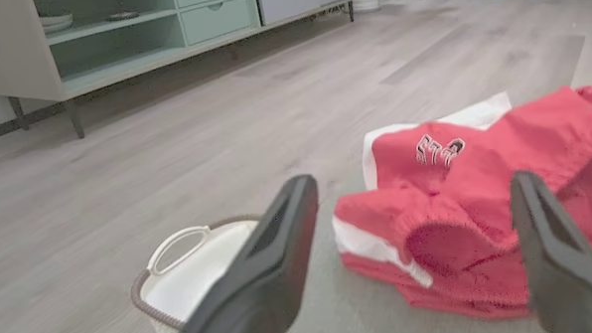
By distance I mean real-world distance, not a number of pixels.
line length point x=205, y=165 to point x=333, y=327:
1.23 metres
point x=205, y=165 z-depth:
1.50 metres
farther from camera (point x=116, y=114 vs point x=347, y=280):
Point x=116, y=114
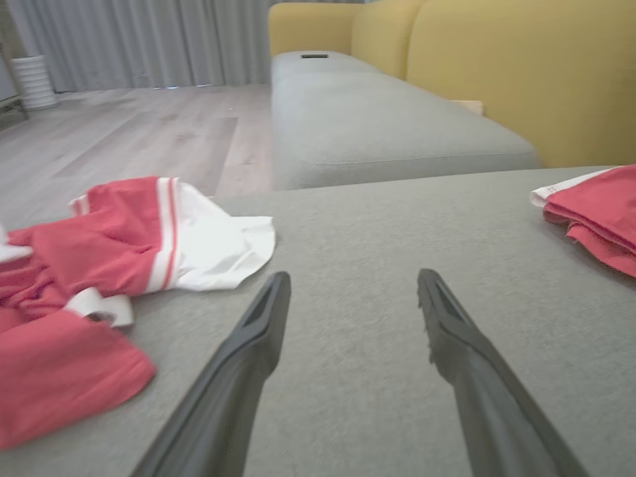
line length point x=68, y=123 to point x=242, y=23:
1.88 metres
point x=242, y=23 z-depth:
3.27 metres
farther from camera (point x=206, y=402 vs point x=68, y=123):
Point x=68, y=123
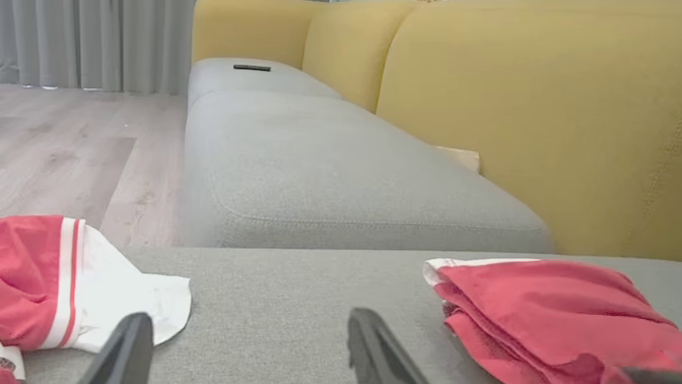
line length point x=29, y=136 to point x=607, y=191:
2.27 metres
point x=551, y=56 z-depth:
1.01 metres
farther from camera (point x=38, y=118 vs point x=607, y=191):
Point x=38, y=118
